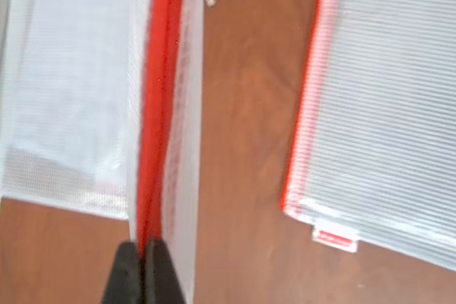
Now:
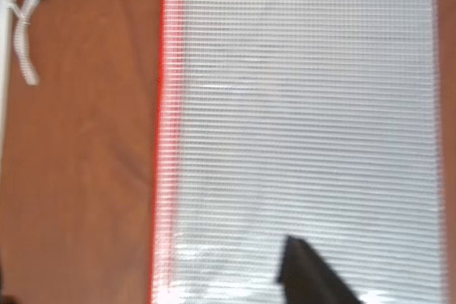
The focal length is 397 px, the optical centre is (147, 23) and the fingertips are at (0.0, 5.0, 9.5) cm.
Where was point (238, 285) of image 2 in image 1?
[364, 180]
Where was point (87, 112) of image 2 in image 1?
[250, 32]
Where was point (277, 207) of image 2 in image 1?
[406, 127]
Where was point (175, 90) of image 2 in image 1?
[327, 22]
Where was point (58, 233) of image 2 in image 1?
[218, 117]
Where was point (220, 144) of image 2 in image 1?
[362, 70]
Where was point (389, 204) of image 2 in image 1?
out of view
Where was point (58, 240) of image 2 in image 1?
[218, 122]
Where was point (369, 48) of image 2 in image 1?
out of view
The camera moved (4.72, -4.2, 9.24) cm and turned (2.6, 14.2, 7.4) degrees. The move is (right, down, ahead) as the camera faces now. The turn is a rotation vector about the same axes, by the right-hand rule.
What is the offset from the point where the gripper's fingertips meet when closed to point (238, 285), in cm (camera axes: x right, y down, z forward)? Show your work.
In image 1: (364, 180)
Lens distortion: small
Corrected for the turn = (364, 180) rotated by (-2.6, -14.2, -7.4) degrees = (269, 163)
Parallax in y = 163 - 285 = -122 px
Pixels from centre = 163 - 23 = 140 px
Depth = (focal length · move down - pixels from centre · move ahead) / parallax = (397 · (-4.2) - 140 · 9.24) / (-122) = (-1667.4 - 1293.6) / (-122) = -2961 / (-122) = 24.3 cm
Right of the camera ≈ 5.6 cm
Down from the camera ≈ 15.0 cm
From the fingertips = (right, down, depth) - fingertips = (5.6, 15.0, 24.3) - (0.0, 5.0, 9.5) = (5.6, 10.0, 14.8) cm
Between the fingers? no
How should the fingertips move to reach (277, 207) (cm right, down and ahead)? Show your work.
In image 1: (406, 127)
Lens distortion: small
Corrected for the turn = (406, 127) rotated by (-2.6, -14.2, -7.4) degrees = (296, 108)
Parallax in y = 108 - 207 = -99 px
Pixels from centre = 108 - 23 = 85 px
Depth = (focal length · move down - pixels from centre · move ahead) / parallax = (397 · (-4.2) - 85 · 9.24) / (-99) = (-1667.4 - 785.4) / (-99) = -2452.8 / (-99) = 24.8 cm
Right of the camera ≈ 8.1 cm
Down from the camera ≈ 10.8 cm
From the fingertips = (right, down, depth) - fingertips = (8.1, 10.8, 24.8) - (0.0, 5.0, 9.5) = (8.1, 5.8, 15.3) cm
Between the fingers? no
